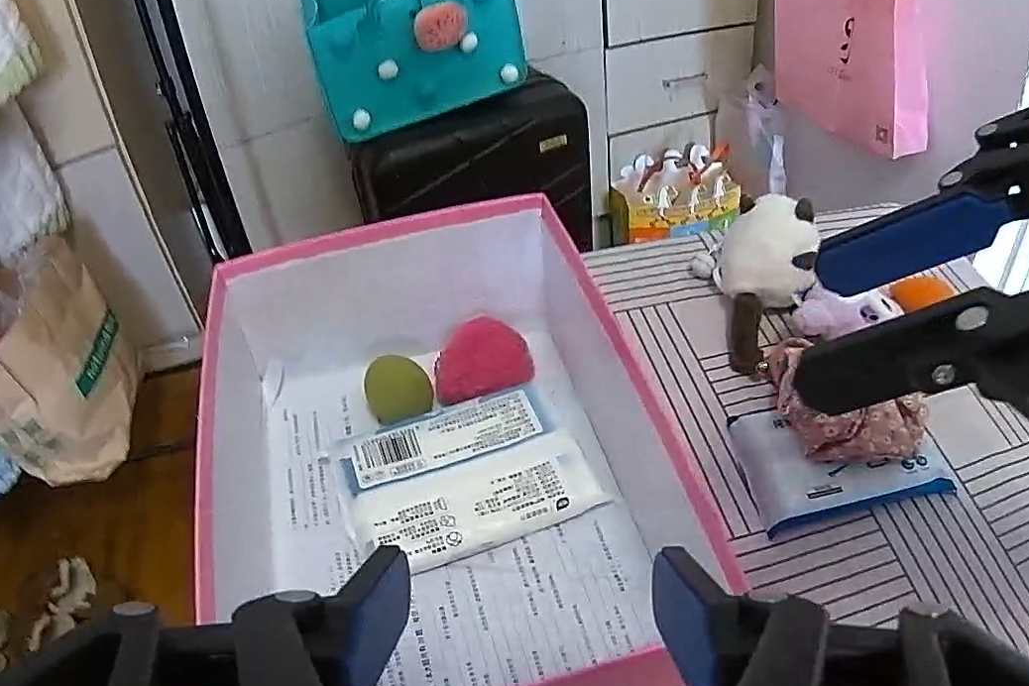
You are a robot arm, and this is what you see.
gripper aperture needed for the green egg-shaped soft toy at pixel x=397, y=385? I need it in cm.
4.2 cm
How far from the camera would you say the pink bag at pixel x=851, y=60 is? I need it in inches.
38.9 in
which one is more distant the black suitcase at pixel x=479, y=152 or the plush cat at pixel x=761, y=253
the black suitcase
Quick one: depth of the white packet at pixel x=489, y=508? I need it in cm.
38.6 cm
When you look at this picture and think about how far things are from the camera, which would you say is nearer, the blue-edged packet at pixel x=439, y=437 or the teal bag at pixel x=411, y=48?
the blue-edged packet
